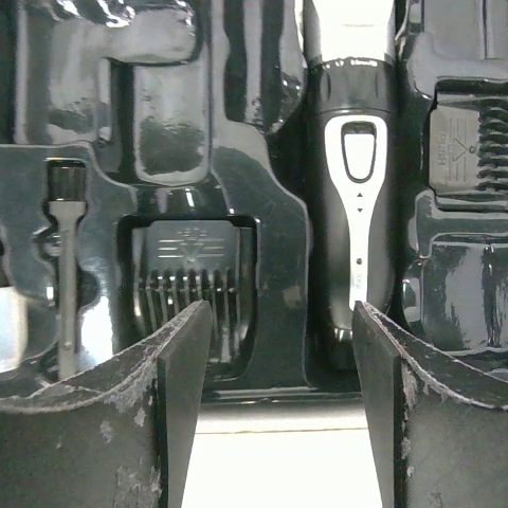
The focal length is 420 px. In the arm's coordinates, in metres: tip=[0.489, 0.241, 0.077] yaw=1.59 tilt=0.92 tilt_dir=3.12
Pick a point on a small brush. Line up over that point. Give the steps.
Small brush: pixel (67, 177)
Spot straight below the gripper: (280, 310)
Error right in the picture ≈ -0.081 m
Error up in the picture ≈ 0.051 m
Picture right, in the arm's axes = (cos(yaw), sin(yaw)) = (cos(1.59), sin(1.59)) = (-0.019, 1.000)
Picture up, in the arm's axes = (-sin(yaw), cos(yaw)) = (-1.000, -0.019)
Move = error right * picture right + error up * picture up = -0.081 * (-0.019, 1.000) + 0.051 * (-1.000, -0.019) = (-0.049, -0.082) m
New position = tip + move = (0.489, 0.241) + (-0.049, -0.082) = (0.440, 0.159) m
Distance to move = sqrt((-0.049)^2 + (-0.082)^2) = 0.096 m
Already lined up (within 0.02 m)? 0.096 >= 0.02, so no
